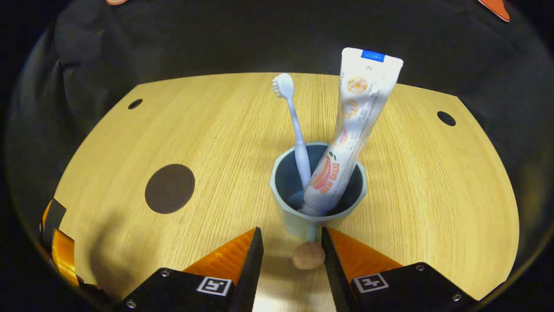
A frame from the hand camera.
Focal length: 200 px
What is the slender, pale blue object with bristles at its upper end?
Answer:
A toothbrush.
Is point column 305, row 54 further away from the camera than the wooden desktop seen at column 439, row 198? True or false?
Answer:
true
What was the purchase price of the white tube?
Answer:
The photo does not reveal its price.
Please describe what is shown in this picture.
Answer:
A two-fingered gripper with orange and black parts is positioned before a pale blue cup holding a toothbrush and a white tube on a light wooden surface.
